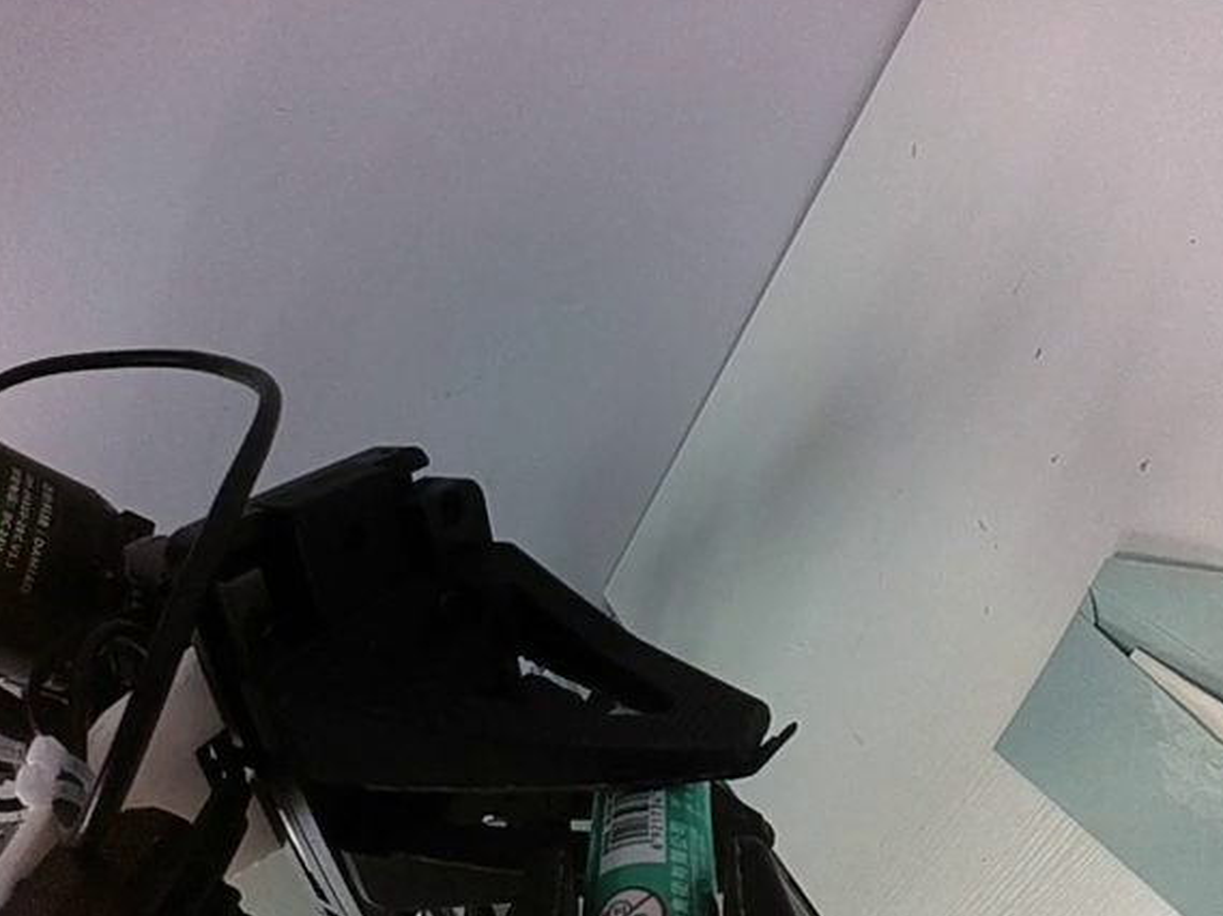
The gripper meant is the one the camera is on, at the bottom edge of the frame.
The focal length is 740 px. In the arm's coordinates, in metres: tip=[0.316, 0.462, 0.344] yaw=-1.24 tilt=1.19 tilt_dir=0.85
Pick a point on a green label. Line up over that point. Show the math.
Green label: pixel (654, 906)
Where the gripper would land: (650, 881)
Gap right in the image ≈ 0.007 m
Gap up in the image ≈ -0.002 m
Image right, in the arm's axes = (cos(yaw), sin(yaw)) = (cos(-1.24), sin(-1.24)) = (0.325, -0.946)
Image up, in the arm's axes = (-sin(yaw), cos(yaw)) = (0.946, 0.325)
Move = gap right · image right + gap up · image up = 0.007 · (0.325, -0.946) + (-0.002) · (0.946, 0.325) = (0.000, -0.007) m
Goal = tip + move = (0.316, 0.462) + (0.000, -0.007) = (0.316, 0.455) m
Distance to move = √(0.000² + (-0.007)²) = 0.007 m
Lined up already (within 0.02 m)? 0.007 < 0.02, so yes
